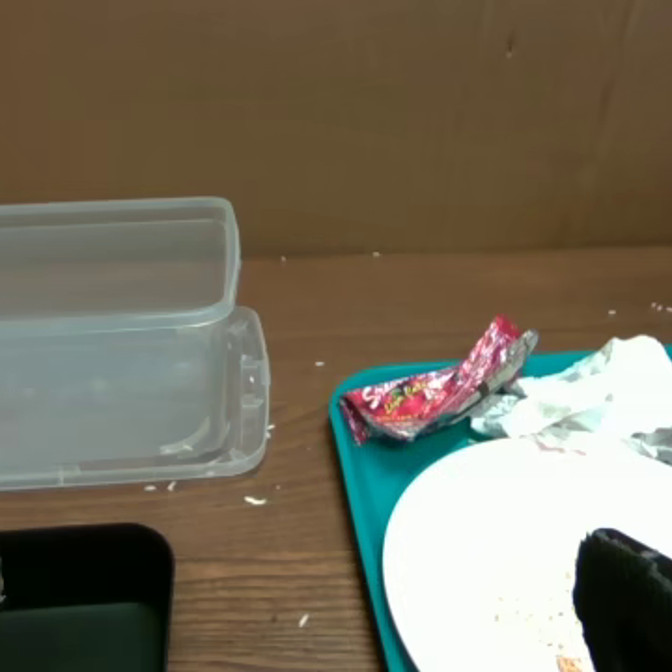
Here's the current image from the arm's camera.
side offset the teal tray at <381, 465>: right: 53 millimetres
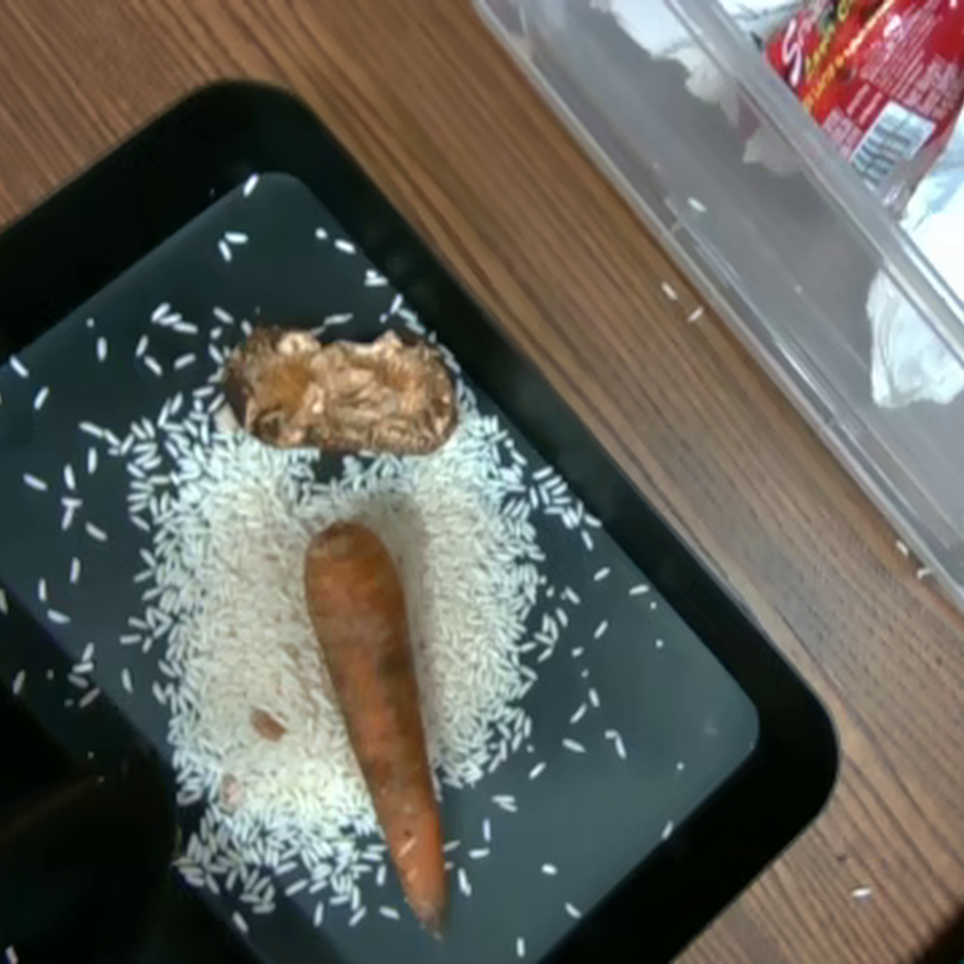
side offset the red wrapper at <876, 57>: right: 93 millimetres
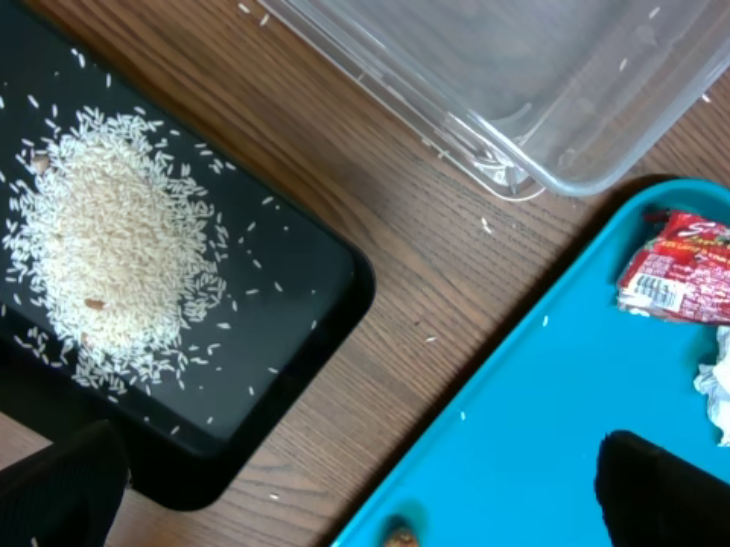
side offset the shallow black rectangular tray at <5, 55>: left: 187 millimetres
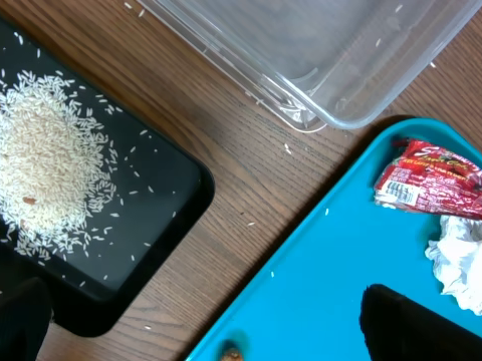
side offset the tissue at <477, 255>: right: 233 millimetres
